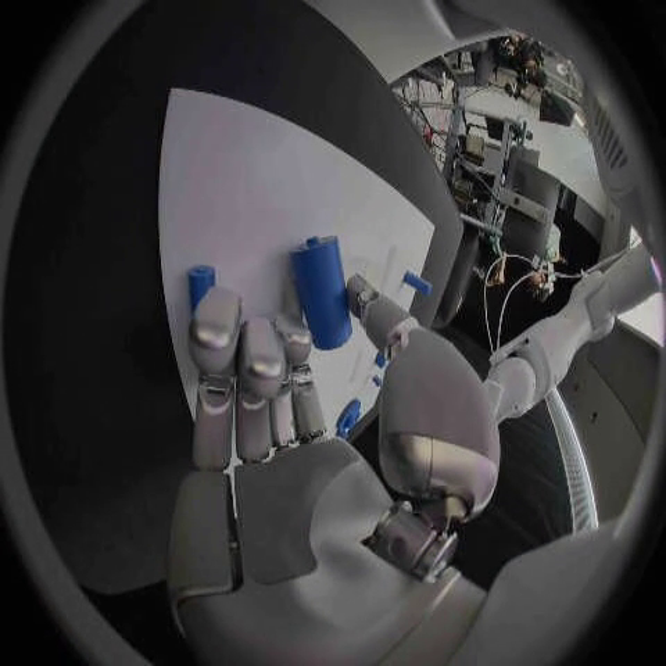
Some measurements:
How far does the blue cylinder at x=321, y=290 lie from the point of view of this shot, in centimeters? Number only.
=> 11.9
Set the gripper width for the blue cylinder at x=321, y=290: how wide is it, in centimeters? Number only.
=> 3.2
